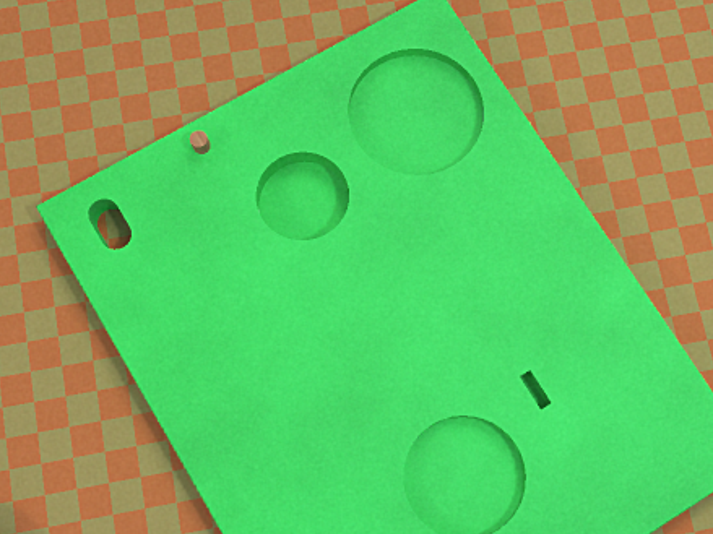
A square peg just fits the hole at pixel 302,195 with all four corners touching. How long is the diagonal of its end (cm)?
3.4
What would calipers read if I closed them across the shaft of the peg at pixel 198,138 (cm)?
0.6
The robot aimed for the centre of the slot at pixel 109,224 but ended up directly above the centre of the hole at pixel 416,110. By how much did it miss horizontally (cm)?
12.1
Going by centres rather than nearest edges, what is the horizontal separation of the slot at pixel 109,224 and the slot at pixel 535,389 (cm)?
16.5
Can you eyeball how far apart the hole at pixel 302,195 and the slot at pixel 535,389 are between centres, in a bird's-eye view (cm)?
11.1
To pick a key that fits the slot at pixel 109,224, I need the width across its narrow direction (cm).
1.1
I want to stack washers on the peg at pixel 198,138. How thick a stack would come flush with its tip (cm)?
0.6
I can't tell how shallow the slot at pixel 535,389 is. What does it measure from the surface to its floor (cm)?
0.7
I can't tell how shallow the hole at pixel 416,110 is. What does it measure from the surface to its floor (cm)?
0.5
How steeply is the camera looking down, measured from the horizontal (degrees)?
74
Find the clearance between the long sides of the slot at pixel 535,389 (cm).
0.5
